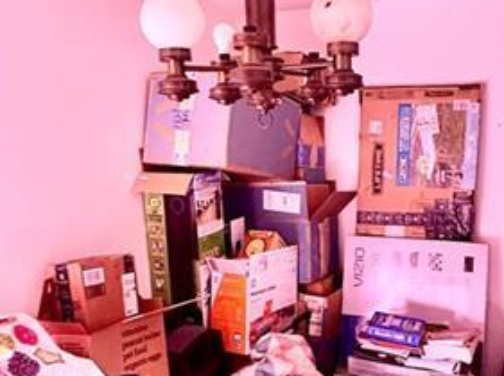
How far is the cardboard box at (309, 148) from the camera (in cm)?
256.8
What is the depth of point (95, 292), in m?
1.785
